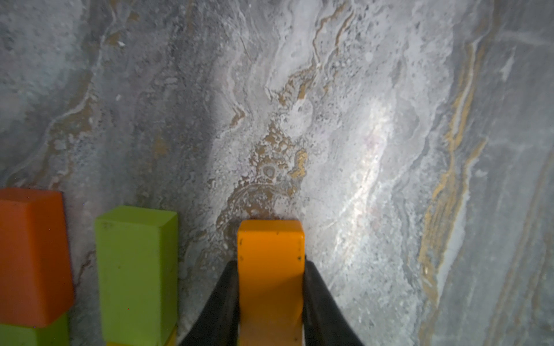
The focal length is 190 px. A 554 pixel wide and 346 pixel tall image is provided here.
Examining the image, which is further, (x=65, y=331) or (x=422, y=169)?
(x=65, y=331)

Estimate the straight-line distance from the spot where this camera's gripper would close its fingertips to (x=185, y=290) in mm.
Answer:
48

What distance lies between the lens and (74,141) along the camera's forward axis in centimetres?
9.0

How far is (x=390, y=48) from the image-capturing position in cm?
7.8

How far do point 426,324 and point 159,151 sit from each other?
0.510ft

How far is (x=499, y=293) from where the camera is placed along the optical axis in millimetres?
95

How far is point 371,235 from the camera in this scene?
9.3 centimetres

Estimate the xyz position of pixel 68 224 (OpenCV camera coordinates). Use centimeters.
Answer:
(-10.3, 2.9, 9.7)

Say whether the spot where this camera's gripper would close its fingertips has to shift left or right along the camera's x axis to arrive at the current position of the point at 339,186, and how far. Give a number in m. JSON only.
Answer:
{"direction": "right", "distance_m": 0.031}

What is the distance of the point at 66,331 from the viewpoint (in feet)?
0.35

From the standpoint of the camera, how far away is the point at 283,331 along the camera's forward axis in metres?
0.08

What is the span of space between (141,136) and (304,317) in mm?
104

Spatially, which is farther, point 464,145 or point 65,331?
point 65,331

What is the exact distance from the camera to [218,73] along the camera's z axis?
0.270 ft

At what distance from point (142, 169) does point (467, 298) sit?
169 mm

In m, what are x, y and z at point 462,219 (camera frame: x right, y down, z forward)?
(0.088, 0.024, 0.090)

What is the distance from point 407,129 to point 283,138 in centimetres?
5.4

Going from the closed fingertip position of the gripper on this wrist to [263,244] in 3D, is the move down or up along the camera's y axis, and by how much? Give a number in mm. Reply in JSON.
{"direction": "up", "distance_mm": 19}

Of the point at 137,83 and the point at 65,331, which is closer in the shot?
the point at 137,83

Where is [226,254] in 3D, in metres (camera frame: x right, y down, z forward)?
(-0.023, 0.042, 0.097)

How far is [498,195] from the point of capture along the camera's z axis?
0.09m

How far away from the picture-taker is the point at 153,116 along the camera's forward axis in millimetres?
87

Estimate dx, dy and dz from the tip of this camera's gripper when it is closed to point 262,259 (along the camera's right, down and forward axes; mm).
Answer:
(-4, -14, -15)

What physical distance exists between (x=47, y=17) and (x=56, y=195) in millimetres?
73

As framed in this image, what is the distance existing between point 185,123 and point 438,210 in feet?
0.40
